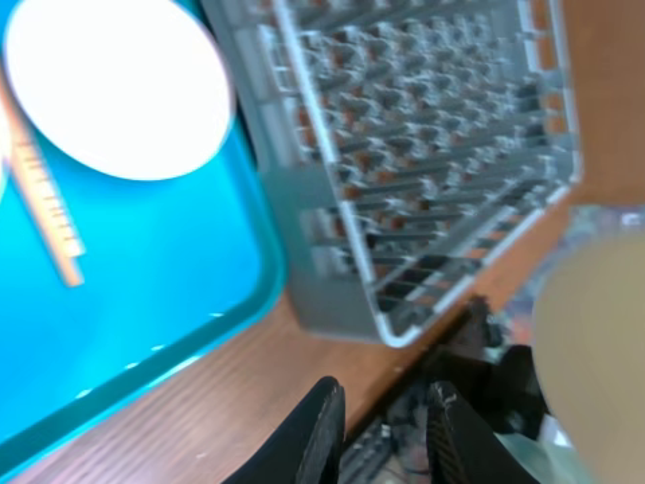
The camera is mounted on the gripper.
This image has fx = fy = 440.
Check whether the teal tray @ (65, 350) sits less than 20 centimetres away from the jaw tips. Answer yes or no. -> no
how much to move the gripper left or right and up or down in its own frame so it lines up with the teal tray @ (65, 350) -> 20.6 centimetres left, 11.1 centimetres down
